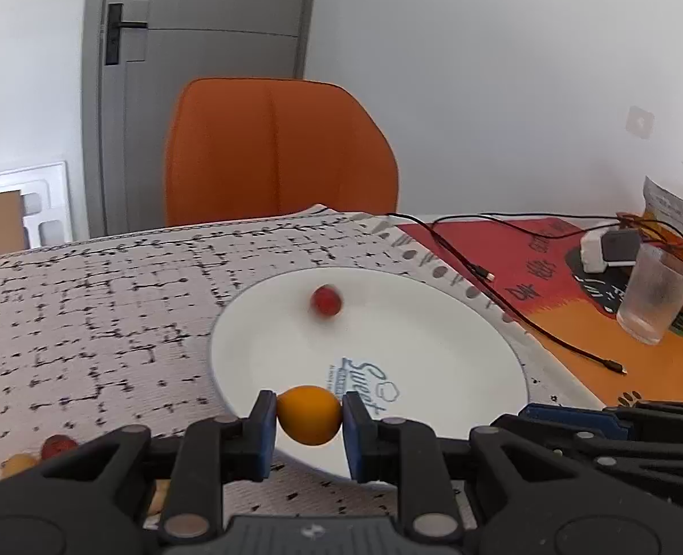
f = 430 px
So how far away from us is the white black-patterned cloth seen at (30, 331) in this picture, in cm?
26.3 centimeters

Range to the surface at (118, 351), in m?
0.268 meters

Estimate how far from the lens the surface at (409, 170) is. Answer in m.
1.245 meters

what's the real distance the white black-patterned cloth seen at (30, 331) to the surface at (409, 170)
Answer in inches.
44.8 inches

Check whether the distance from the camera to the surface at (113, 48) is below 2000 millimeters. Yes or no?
yes

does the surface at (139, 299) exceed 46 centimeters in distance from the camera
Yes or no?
no

